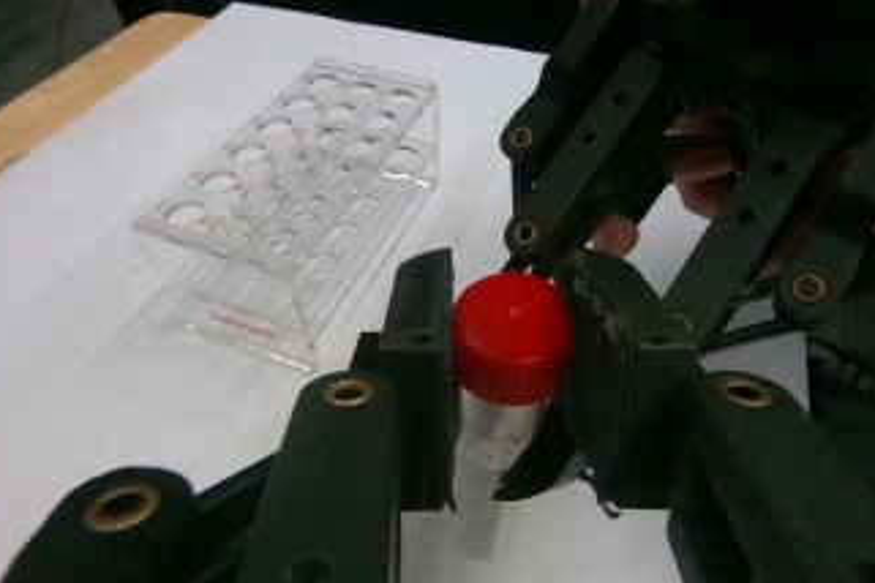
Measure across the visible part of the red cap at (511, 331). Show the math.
Physical span ≈ 2.2 cm
Edges: (511, 273), (511, 404)
Span in pixels = 404 − 273 = 131 px
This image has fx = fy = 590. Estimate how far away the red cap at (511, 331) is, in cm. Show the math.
Distance = focal length × physical span / span in pixels = 590 × 2.2 / 131 = 9.9 cm
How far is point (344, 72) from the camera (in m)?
0.34
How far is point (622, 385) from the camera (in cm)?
7.6
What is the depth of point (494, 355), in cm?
9.6
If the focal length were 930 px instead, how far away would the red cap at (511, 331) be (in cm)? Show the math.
Distance = focal length × physical span / span in pixels = 930 × 2.2 / 131 = 15.6 cm
